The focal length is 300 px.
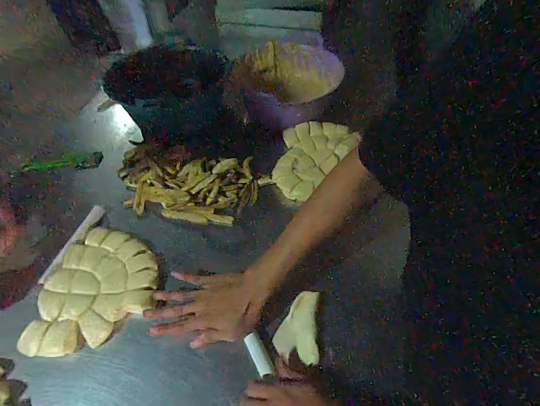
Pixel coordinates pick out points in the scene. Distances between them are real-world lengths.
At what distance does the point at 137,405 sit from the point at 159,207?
339 mm

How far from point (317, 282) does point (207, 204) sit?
0.292 metres

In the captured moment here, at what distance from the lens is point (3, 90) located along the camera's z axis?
624 millimetres

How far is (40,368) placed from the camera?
0.439 metres

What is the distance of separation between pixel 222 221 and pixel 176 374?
0.277 m

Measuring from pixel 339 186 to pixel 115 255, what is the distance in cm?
41.2

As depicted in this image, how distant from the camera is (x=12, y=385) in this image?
16.51 inches

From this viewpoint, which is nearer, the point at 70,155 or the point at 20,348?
the point at 20,348

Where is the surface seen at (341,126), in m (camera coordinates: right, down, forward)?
(0.175, -0.187, 0.727)

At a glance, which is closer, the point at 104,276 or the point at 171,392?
the point at 171,392

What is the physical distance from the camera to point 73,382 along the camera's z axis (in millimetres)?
432

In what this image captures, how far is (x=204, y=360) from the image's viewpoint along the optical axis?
0.430 meters

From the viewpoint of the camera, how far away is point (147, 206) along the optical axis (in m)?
0.611

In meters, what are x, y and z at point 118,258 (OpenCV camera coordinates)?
(-0.272, 0.098, 0.529)

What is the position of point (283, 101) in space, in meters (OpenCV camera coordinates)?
(0.031, -0.230, 0.669)

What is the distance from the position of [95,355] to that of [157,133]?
0.475 meters

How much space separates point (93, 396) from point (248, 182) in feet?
1.429

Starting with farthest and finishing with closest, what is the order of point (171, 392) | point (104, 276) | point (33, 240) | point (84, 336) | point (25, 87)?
point (25, 87) > point (33, 240) > point (104, 276) > point (84, 336) > point (171, 392)

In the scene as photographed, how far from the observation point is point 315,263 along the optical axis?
43.0cm

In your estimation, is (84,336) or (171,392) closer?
(171,392)

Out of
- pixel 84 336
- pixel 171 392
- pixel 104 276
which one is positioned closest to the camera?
pixel 171 392

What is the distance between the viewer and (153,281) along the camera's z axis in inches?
19.75

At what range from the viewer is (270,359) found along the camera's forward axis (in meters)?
0.419
